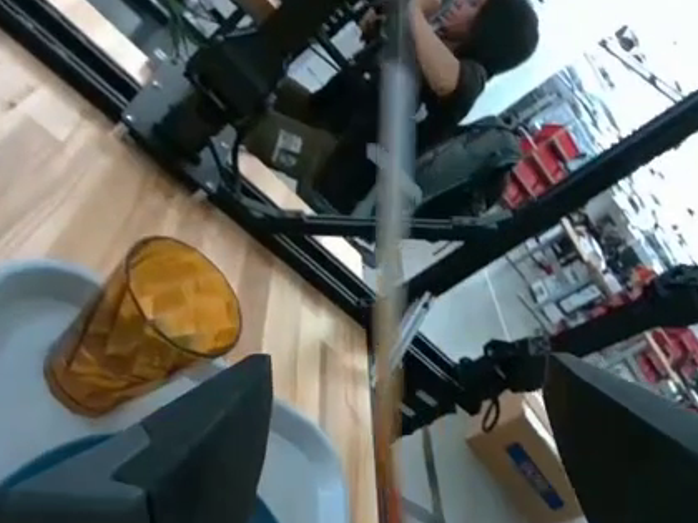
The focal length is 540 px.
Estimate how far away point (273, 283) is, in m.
0.668
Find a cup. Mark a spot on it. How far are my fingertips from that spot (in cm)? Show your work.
Where the fingertips would meet: pixel (416, 381), depth: about 11.0 cm
Cup: pixel (165, 273), depth: about 37.1 cm
Forward = object depth - fingertip depth = 37.1 - 11.0 = 26.1 cm
Right of the fingertips: about -14.9 cm
Down from the fingertips: about -2.9 cm
Total distance = sqrt(forward^2 + right^2 + down^2) = sqrt(26.1^2 + (-14.9)^2 + (-2.9)^2) = 30.2 cm
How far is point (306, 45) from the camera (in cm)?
53.8
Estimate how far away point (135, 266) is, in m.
0.350
